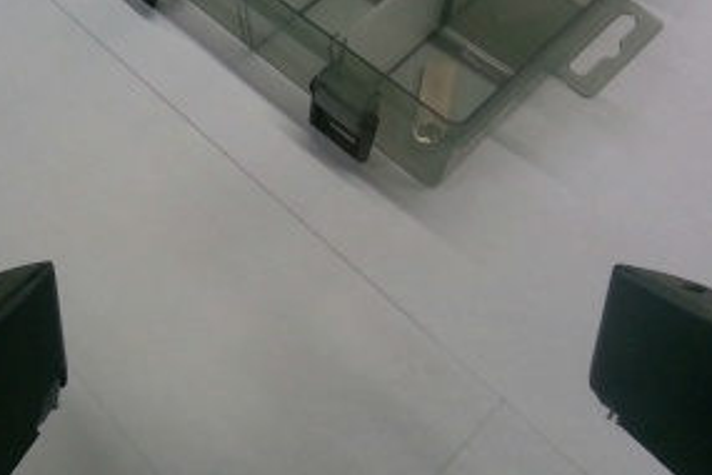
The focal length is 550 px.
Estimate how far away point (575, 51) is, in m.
0.17
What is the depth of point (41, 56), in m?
0.23
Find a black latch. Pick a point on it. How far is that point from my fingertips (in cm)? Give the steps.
Where the fingertips would meet: at (319, 286), depth ≈ 11.2 cm
Black latch: at (346, 103), depth ≈ 17.9 cm
Ahead = object depth - fingertip depth = 17.9 - 11.2 = 6.7 cm
Right of the fingertips ≈ 1.4 cm
Down from the fingertips ≈ -5.6 cm
Straight-line distance = sqrt(ahead^2 + right^2 + down^2) = sqrt(6.7^2 + 1.4^2 + (-5.6)^2) = 8.8 cm
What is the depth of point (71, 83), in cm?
22.7
